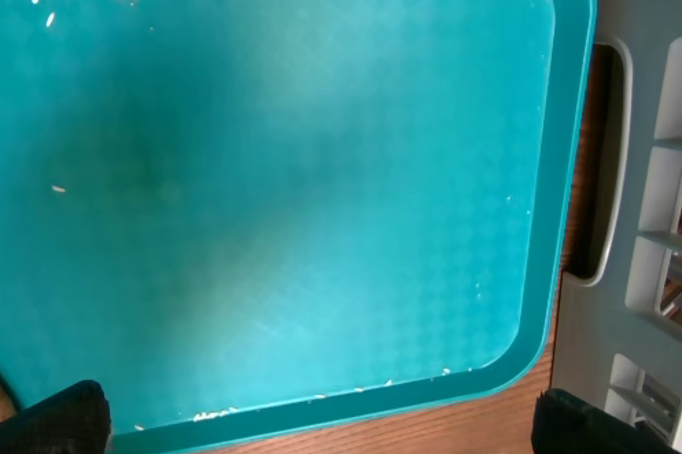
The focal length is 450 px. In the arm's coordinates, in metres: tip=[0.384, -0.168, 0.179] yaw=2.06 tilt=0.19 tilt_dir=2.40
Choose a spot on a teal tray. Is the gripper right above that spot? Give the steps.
Teal tray: at (225, 194)
Spot straight below the gripper: (266, 188)
Gap right in the image ≈ -0.024 m
Gap up in the image ≈ -0.002 m
Image right, in the arm's axes = (cos(yaw), sin(yaw)) = (cos(2.06), sin(2.06)) = (-0.470, 0.883)
Image up, in the arm's axes = (-sin(yaw), cos(yaw)) = (-0.883, -0.470)
Move = gap right · image right + gap up · image up = -0.024 · (-0.470, 0.883) + (-0.002) · (-0.883, -0.470) = (0.013, -0.020) m
New position = tip + move = (0.384, -0.168) + (0.013, -0.020) = (0.397, -0.188) m
Length of the move = √(0.013² + (-0.020)²) = 0.024 m
Lined up (within 0.02 m)? 0.024 ≥ 0.02, so no
